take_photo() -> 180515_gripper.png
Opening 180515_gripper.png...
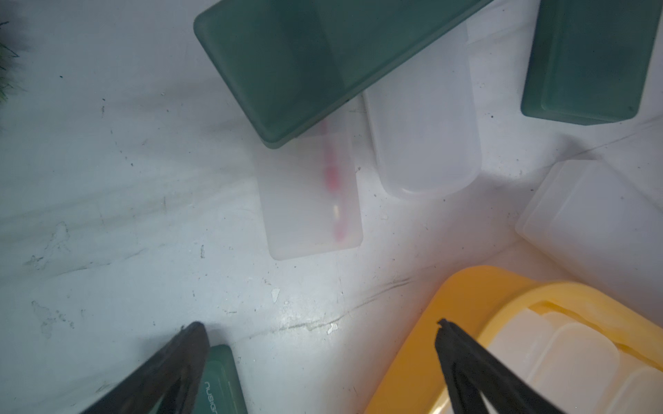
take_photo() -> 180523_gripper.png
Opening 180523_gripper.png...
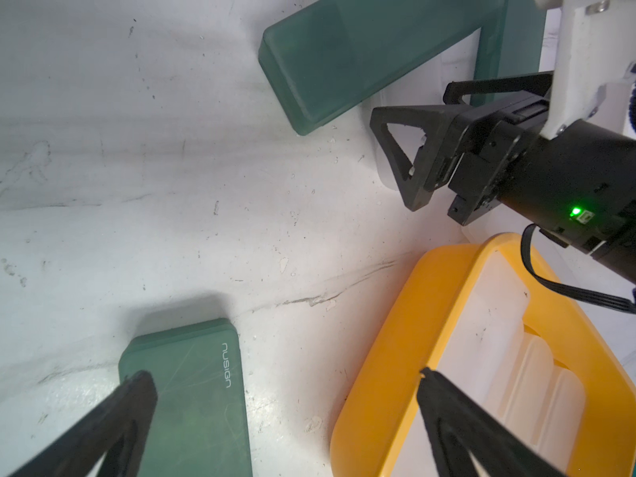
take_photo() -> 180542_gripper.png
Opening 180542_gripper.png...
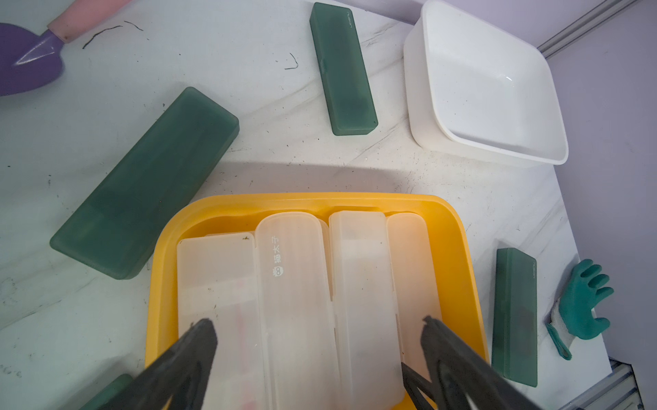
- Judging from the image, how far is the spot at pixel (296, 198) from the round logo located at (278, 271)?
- 7.1 cm.
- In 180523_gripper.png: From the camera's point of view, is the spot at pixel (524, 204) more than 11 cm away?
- Yep.
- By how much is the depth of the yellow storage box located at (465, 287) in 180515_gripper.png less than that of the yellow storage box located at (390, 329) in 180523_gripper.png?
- 7.7 cm.
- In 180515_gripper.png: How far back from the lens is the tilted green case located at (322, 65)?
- 12.8 cm.
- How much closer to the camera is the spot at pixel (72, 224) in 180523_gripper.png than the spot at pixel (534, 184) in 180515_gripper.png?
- 4.8 cm.
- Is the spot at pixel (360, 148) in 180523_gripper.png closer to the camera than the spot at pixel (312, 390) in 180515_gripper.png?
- Nope.
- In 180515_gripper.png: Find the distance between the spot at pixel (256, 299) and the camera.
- 18.9 cm.
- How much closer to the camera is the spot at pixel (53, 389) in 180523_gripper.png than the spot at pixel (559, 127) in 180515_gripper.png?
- 4.6 cm.
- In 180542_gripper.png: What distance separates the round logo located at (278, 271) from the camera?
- 23.2 cm.
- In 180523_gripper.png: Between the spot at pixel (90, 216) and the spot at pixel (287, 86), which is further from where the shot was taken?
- The spot at pixel (287, 86).
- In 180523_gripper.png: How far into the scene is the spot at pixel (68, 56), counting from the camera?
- 14.4 cm.
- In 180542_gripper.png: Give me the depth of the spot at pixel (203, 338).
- 8.5 cm.
